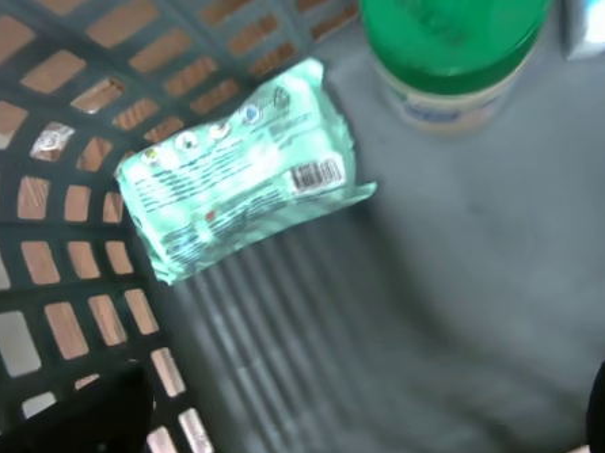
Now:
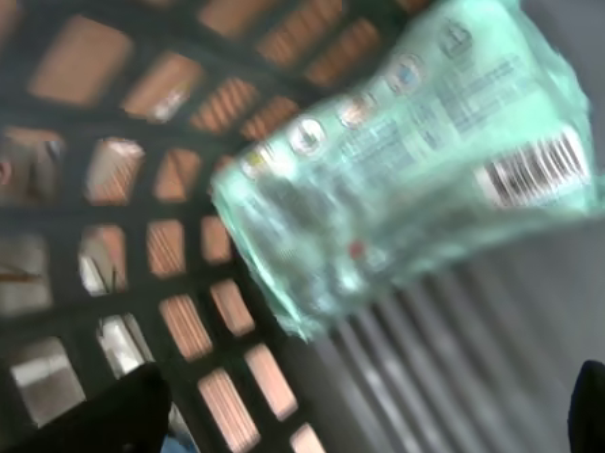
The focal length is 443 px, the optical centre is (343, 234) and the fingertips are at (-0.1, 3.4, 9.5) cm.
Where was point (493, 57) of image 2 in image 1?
[299, 111]
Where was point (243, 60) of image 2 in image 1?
[154, 89]
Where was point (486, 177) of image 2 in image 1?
[289, 177]
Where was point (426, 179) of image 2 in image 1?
[257, 175]
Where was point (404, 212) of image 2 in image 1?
[242, 194]
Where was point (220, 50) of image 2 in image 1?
[140, 80]
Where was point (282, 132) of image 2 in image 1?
[171, 138]
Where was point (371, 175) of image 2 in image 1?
[224, 170]
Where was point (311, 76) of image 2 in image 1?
[194, 107]
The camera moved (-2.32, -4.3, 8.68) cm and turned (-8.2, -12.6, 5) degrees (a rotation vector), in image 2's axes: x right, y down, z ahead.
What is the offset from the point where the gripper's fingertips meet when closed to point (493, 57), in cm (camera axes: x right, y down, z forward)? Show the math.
Same point in image 1: (299, 111)
Lens distortion: small
Without the rotation = (299, 111) rotated by (8.2, 12.6, -5) degrees = (383, 40)
Disparity in x = 383 - 493 = -110 px
Pixels from centre = 383 - 343 = 40 px
Depth = (focal length * move right - pixels from centre * move ahead) / disparity = (443 * (-2.32) - 40 * 8.68) / (-110) = (-1027.76 - 347.2) / (-110) = -1374.96 / (-110) = 12.5 cm
Right of the camera = (x - centre x) * depth / focal length = (493 - 343) * 12.5 / 443 = 4.2 cm
Down from the camera = (y - centre y) * depth / focal length = (57 - 234) * 12.5 / 443 = -5.0 cm
Offset = (right, down, depth) - fingertips = (4.2, -5.0, 12.5) - (-0.1, 3.4, 9.5) = (4.3, -8.4, 3.0) cm
Would closing now pinch that exact spot? no
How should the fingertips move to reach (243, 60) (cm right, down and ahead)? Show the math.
Same point in image 1: (154, 89)
Lens distortion: small
Without the rotation = (154, 89) rotated by (8.2, 12.6, -5) degrees = (240, 41)
Disparity in y = 41 - 60 = -19 px
Pixels from centre = 41 - 234 = -193 px
Depth = (focal length * move down - pixels from centre * move ahead) / disparity = (443 * (-4.3) - (-193) * 8.68) / (-19) = (-1904.9 - (-1675.24)) / (-19) = -229.66 / (-19) = 12.1 cm
Right of the camera = (x - centre x) * depth / focal length = (243 - 343) * 12.1 / 443 = -2.7 cm
Down from the camera = (y - centre y) * depth / focal length = (60 - 234) * 12.1 / 443 = -4.8 cm
Offset = (right, down, depth) - fingertips = (-2.7, -4.8, 12.1) - (-0.1, 3.4, 9.5) = (-2.6, -8.2, 2.6) cm
Would closing now pinch that exact spot? no
